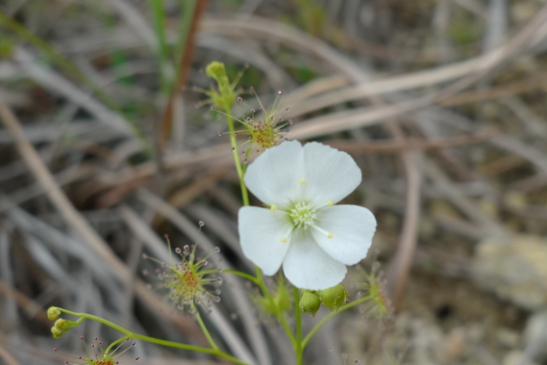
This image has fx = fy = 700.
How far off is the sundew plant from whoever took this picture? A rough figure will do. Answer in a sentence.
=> Along the camera's viewing axis, the sundew plant is 11 cm out.
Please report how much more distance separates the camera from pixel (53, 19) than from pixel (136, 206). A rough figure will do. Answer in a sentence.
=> With pixel (136, 206) set to zero depth, pixel (53, 19) sits at 4 cm.
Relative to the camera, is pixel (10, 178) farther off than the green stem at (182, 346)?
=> yes
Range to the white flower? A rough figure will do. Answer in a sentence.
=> From the viewpoint of this photo, the white flower is 11 cm away.
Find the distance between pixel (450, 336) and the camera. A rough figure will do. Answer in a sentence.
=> The scene depth at pixel (450, 336) is 17 cm.
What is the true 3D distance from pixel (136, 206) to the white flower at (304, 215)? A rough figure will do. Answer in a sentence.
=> distance from pixel (136, 206) to the white flower at (304, 215) is roughly 9 cm
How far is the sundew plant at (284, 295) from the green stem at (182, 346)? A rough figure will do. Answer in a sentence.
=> The estimated distance from the green stem at (182, 346) to the sundew plant at (284, 295) is 2 cm.
